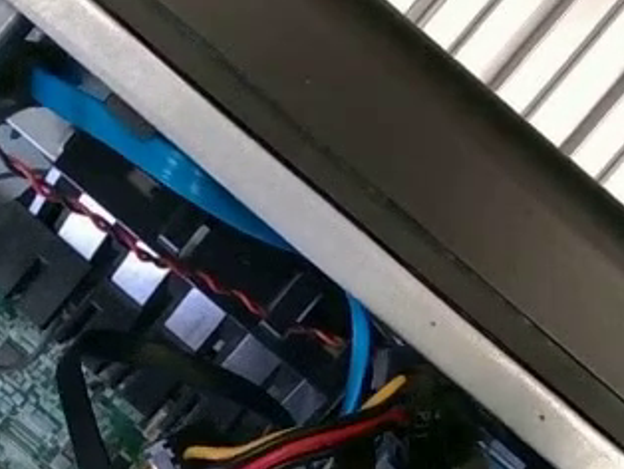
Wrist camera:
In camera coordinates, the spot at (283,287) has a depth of 21.7 cm.
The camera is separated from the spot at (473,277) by 15.0 cm.
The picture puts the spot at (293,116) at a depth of 14.8 cm.
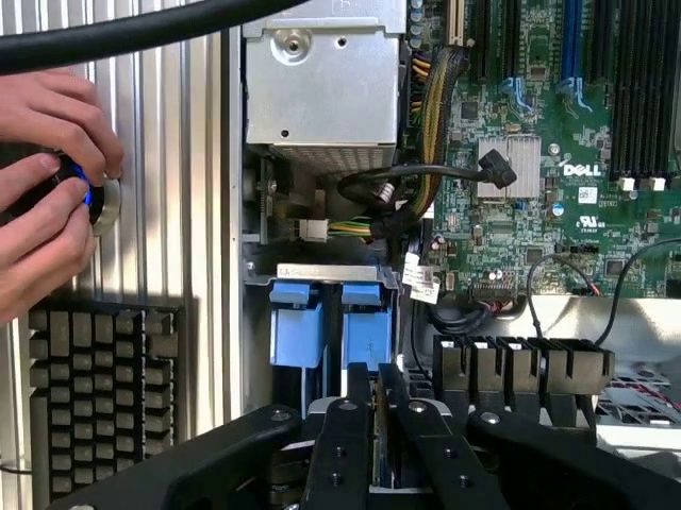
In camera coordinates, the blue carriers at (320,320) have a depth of 19.4 cm.
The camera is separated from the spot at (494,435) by 9.8 cm.
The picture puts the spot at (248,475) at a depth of 9.4 cm.
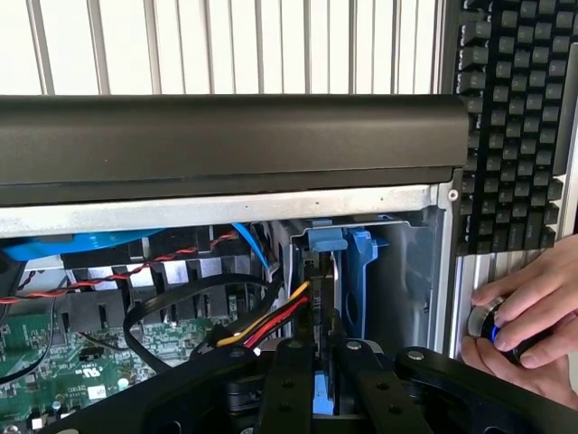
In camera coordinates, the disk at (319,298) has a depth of 17.2 cm.
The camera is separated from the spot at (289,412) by 7.3 cm.
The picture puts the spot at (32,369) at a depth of 28.1 cm.
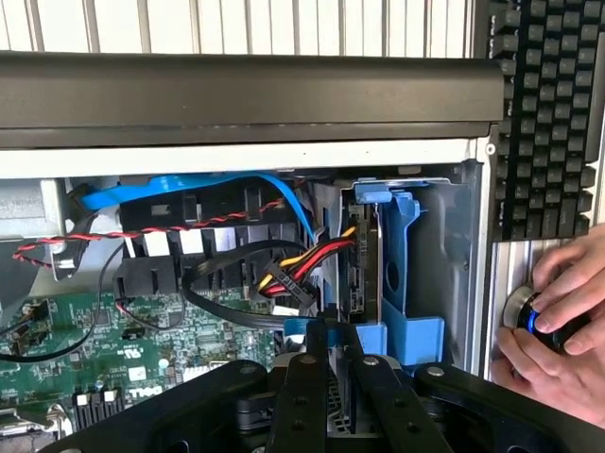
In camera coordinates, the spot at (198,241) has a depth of 23.1 cm.
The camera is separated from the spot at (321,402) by 8.4 cm.
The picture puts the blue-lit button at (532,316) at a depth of 37.5 cm.
